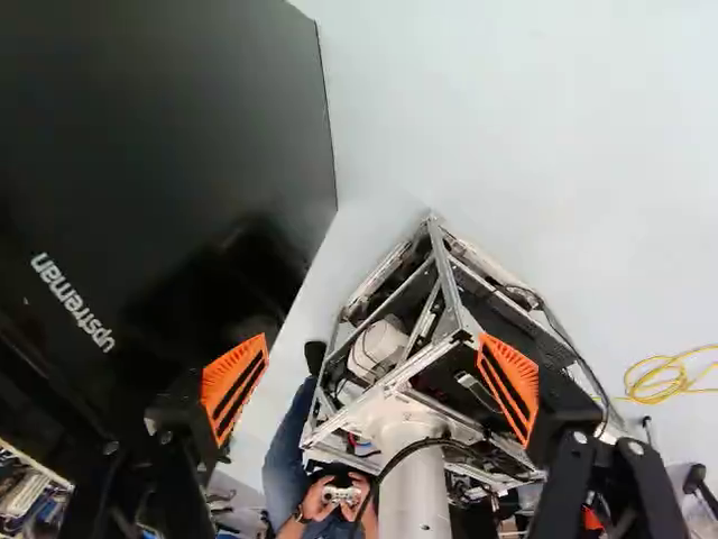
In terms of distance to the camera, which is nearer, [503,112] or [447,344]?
[447,344]

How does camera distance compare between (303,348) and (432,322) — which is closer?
(432,322)

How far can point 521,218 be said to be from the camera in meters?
0.84

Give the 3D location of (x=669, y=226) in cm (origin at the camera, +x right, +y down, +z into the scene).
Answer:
(93.5, -17.2, 80.7)

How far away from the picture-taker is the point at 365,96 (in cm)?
69.5

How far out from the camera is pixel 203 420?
0.12m

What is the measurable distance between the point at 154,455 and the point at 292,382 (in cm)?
151.5

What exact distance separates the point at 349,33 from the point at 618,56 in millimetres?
637

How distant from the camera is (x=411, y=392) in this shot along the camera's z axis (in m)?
0.51

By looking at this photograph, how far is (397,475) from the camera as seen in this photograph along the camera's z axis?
45.7cm

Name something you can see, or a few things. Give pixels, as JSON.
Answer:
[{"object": "yellow cable", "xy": [662, 376]}]

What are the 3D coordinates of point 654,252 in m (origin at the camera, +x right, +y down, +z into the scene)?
(0.936, -0.096, 0.856)

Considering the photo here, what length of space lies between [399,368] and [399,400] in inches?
2.85

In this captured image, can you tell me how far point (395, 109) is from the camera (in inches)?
27.81

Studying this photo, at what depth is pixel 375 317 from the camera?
0.72 m

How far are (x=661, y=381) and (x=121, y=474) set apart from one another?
175.8cm

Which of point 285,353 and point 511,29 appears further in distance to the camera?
point 285,353

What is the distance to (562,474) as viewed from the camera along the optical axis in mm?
90
